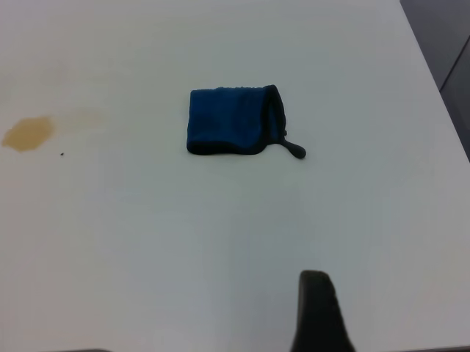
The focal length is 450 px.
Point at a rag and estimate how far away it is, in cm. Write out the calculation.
Location: (231, 121)
Edge pixels: (189, 117), (285, 122)
Size in the image = √((285 − 189)² + (122 − 117)²) = 96 px
True size ≈ 12.5 cm
Depth = focal length × true size / size in the image = 450 × 12.5 / 96 = 58.6 cm
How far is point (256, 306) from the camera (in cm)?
45.8
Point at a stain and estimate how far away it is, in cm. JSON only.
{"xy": [29, 133], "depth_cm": 58.8}
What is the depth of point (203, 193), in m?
0.533
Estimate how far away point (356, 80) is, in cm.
63.4
